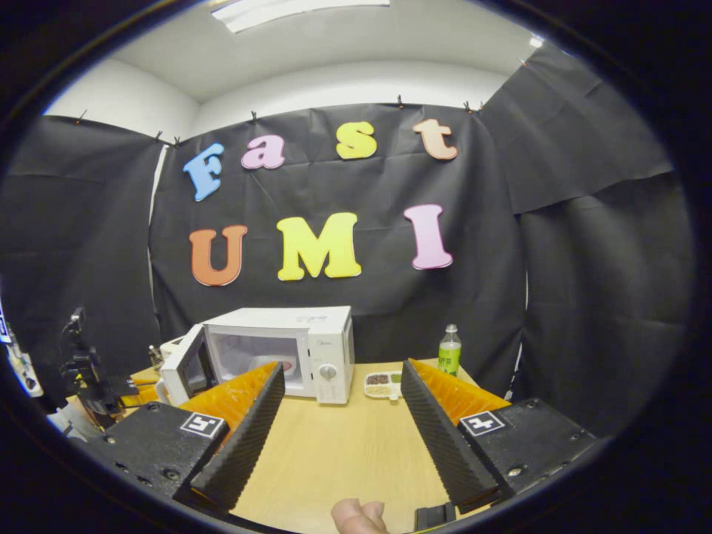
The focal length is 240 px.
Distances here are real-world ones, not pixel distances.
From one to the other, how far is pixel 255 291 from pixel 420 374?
0.934 meters

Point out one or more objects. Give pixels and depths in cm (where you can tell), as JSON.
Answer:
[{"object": "microwave", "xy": [279, 352], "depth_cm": 69.3}, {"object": "green bottle", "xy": [449, 350], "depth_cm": 55.6}, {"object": "wooden table", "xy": [339, 452]}]

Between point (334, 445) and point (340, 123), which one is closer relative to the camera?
point (334, 445)

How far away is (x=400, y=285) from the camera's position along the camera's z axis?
2.953 ft

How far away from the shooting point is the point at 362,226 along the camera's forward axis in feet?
3.081

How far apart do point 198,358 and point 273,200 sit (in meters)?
0.778

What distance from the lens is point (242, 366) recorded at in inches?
25.78

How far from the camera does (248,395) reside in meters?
0.097

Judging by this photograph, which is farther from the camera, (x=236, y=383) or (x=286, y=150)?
(x=286, y=150)

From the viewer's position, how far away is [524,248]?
814 mm

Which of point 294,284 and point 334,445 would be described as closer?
point 334,445

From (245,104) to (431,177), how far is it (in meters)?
1.307

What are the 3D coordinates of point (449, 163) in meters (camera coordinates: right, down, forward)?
(0.432, -0.526, 0.919)

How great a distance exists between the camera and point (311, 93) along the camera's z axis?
1.073m

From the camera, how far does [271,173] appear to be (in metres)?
0.968

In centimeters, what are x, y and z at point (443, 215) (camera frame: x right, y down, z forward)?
(36.0, -23.7, 90.2)

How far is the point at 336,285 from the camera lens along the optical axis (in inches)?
36.42

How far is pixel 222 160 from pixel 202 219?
0.373 m
